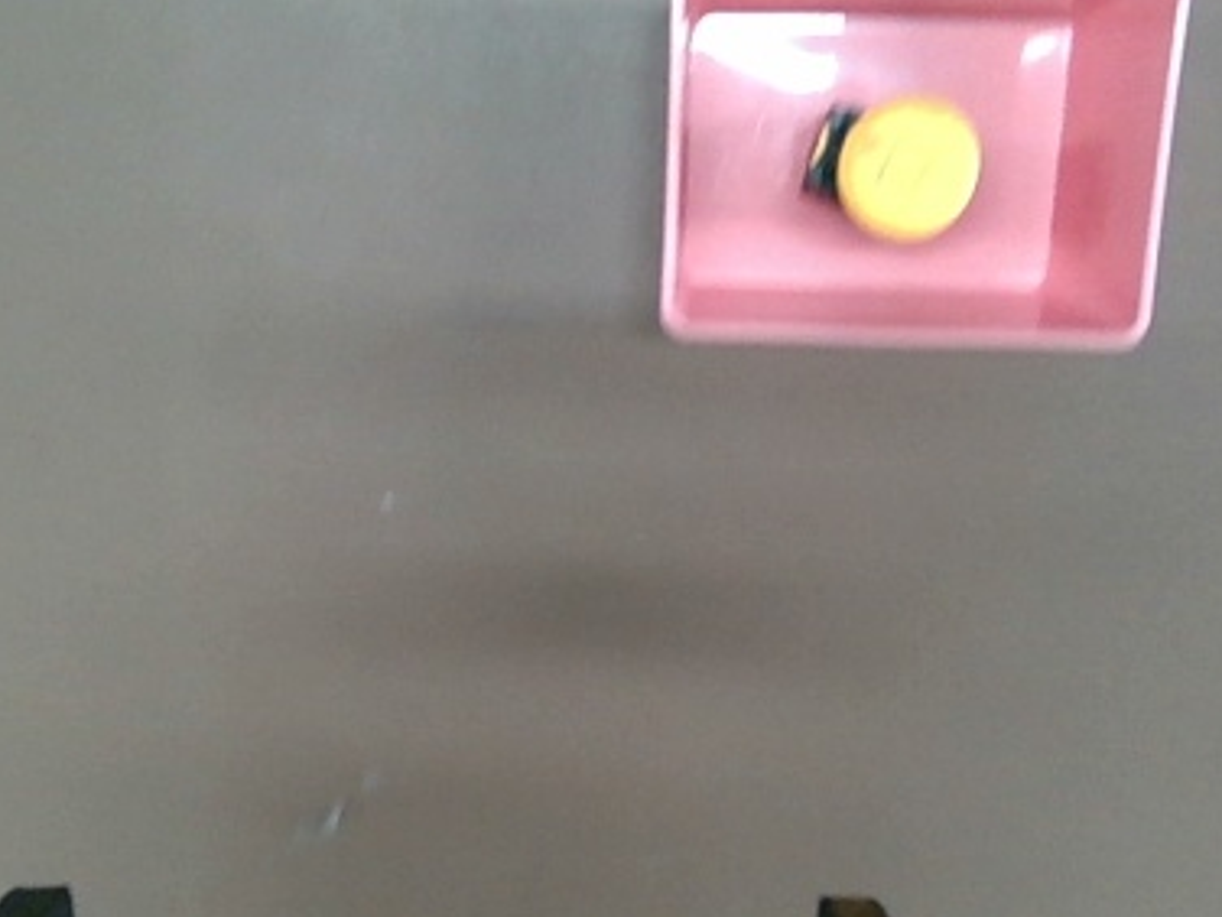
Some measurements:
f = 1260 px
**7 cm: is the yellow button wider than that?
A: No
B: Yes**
A

